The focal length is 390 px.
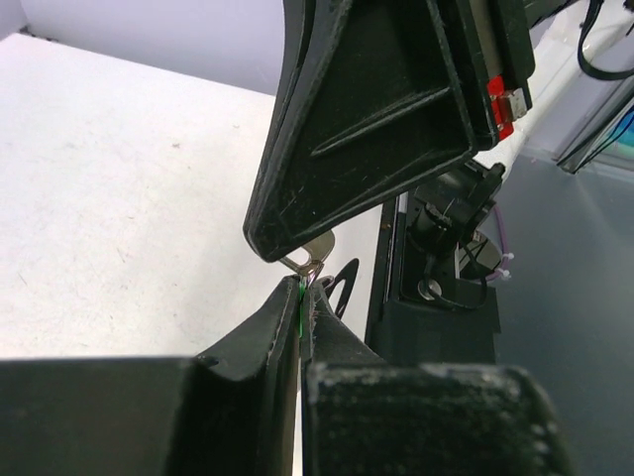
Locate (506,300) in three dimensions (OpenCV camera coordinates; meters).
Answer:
(0.245, 0.075, 0.494)

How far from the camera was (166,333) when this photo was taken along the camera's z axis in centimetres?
40.6

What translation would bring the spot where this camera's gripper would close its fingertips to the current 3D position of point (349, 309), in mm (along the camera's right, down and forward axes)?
(45, 61, 305)

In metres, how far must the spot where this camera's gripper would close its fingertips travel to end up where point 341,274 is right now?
0.329

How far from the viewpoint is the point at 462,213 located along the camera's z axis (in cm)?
41.4

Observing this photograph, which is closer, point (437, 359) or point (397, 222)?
point (437, 359)

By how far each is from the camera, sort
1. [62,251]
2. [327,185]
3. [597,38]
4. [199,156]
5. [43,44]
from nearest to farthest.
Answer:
1. [327,185]
2. [597,38]
3. [62,251]
4. [199,156]
5. [43,44]

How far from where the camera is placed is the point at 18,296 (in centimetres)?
40.7

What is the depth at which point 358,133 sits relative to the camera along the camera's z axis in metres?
0.124

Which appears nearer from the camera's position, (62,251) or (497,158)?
(497,158)

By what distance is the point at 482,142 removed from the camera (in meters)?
0.130

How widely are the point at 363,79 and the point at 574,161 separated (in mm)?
711

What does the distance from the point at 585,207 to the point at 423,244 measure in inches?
13.16

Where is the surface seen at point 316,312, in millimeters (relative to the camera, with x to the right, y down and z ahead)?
(0, 19, 106)

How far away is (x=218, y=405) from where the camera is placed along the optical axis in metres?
0.042

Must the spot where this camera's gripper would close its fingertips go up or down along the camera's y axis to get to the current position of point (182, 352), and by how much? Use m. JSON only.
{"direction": "down", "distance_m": 0.096}

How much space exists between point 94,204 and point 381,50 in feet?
1.561

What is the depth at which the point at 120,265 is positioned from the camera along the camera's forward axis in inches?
17.60

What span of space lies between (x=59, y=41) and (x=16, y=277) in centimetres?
55.8

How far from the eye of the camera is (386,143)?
5.22 inches

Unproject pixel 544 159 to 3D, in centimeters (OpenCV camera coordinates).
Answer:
(41.2, -14.9, 69.3)

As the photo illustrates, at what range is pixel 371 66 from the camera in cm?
12.5

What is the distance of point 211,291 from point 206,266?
0.113ft

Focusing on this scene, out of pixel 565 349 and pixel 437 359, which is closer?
pixel 437 359

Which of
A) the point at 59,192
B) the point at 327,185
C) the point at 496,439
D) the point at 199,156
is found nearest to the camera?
the point at 496,439

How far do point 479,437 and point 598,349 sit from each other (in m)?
0.564

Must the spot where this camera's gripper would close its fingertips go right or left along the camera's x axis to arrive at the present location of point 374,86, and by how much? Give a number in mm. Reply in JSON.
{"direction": "right", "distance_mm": 25}
